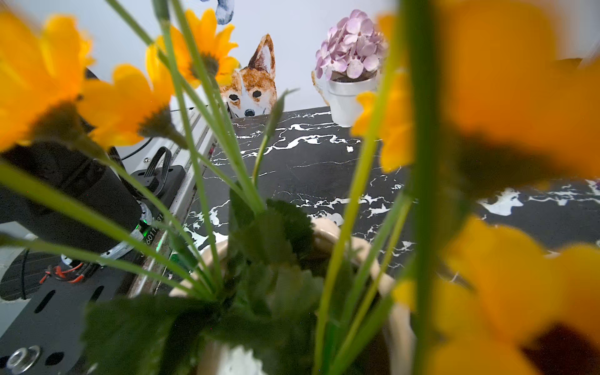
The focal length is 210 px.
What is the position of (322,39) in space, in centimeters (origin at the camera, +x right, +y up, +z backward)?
(5.5, 24.9, -37.1)

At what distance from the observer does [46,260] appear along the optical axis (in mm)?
162

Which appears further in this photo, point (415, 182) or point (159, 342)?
point (159, 342)

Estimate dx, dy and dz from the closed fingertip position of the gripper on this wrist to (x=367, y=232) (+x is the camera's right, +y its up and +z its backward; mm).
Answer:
(62, 17, -79)

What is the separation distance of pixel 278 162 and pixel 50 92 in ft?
0.669

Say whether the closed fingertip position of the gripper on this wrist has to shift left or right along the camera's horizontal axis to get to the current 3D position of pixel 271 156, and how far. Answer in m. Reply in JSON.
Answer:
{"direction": "left", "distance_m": 0.026}

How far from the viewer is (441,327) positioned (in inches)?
1.96

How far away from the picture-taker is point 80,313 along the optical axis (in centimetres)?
14.9

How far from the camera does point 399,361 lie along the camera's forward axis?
0.083 m

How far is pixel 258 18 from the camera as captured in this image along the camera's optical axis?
35.4cm

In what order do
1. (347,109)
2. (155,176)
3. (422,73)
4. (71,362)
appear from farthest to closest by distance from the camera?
1. (347,109)
2. (155,176)
3. (71,362)
4. (422,73)

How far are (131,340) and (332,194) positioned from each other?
0.176 metres

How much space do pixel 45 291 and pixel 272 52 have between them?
41.1cm

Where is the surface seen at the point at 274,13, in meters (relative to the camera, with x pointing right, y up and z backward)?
(-0.027, 0.274, -0.349)

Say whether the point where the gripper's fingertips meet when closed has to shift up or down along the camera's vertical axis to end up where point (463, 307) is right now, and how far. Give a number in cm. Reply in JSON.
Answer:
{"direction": "up", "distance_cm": 2.5}

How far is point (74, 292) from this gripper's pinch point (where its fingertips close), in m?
0.180

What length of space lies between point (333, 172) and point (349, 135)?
0.251ft

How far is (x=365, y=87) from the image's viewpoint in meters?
0.268

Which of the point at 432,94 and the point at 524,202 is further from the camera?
the point at 524,202

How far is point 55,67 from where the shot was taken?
62mm

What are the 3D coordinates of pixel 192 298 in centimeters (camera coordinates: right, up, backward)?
(-4.2, -4.3, -8.9)

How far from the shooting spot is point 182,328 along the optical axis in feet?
0.280

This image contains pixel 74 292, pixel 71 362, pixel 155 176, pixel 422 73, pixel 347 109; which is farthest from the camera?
pixel 347 109

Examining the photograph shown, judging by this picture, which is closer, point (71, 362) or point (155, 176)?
point (71, 362)

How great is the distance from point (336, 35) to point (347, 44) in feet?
0.087

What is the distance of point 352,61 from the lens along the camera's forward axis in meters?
0.248

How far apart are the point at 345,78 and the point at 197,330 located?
0.279 metres
